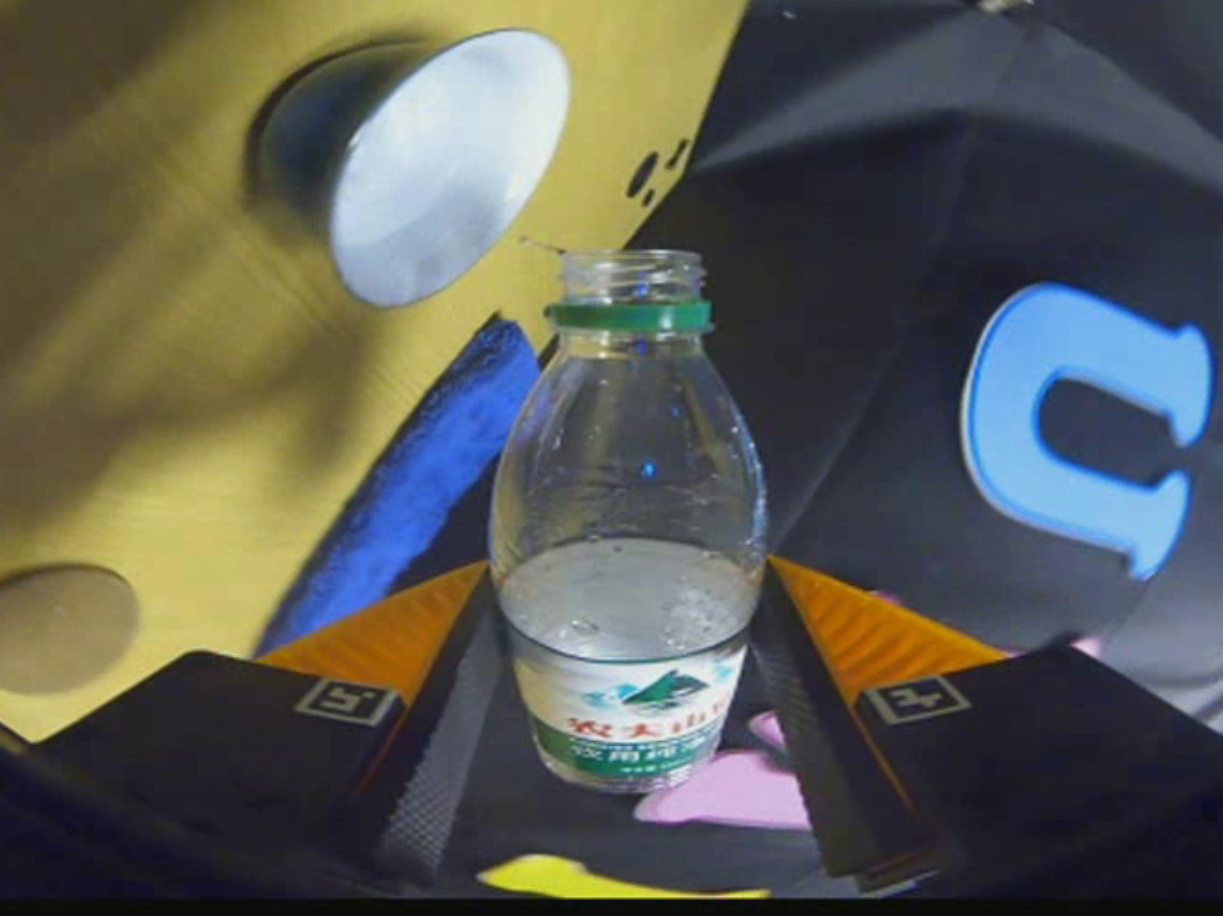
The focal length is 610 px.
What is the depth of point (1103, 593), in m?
0.43
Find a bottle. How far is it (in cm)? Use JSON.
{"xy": [630, 484], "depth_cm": 11.5}
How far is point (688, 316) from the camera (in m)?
0.12
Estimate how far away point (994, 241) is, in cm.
60.5
